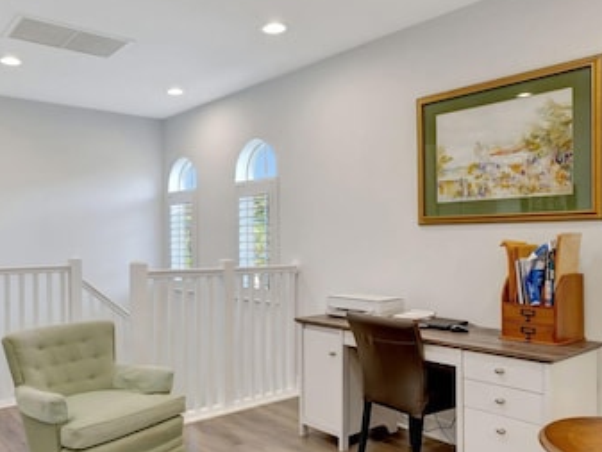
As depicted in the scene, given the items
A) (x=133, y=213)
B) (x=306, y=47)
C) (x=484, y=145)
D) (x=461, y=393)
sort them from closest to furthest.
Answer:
1. (x=461, y=393)
2. (x=484, y=145)
3. (x=306, y=47)
4. (x=133, y=213)

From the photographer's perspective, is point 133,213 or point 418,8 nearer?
point 418,8

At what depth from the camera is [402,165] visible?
389 centimetres

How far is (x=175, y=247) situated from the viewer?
608 centimetres

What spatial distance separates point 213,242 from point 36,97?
7.52 ft

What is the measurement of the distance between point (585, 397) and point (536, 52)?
5.99 ft

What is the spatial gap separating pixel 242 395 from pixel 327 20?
9.22 feet

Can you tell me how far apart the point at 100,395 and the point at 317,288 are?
206cm

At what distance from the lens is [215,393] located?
4.13 metres

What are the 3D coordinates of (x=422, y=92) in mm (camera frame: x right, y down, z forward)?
(762, -873, 3781)

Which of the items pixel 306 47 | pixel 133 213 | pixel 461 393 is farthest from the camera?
pixel 133 213

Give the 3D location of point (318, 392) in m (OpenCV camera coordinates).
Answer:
(0.10, 1.08, 3.57)

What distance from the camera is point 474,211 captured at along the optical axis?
350 cm

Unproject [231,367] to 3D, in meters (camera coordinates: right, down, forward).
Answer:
(-0.55, 1.10, 4.17)

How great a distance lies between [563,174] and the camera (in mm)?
3170

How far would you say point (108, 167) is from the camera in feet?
19.1

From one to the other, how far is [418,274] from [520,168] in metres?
0.90

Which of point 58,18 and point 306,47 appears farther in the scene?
point 306,47

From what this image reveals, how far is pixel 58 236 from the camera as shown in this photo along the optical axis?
17.7 ft

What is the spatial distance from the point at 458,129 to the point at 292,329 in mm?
2064

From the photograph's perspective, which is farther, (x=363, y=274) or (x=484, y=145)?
(x=363, y=274)

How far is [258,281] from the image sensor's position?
15.9 ft

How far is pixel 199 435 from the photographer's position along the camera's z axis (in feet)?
11.7
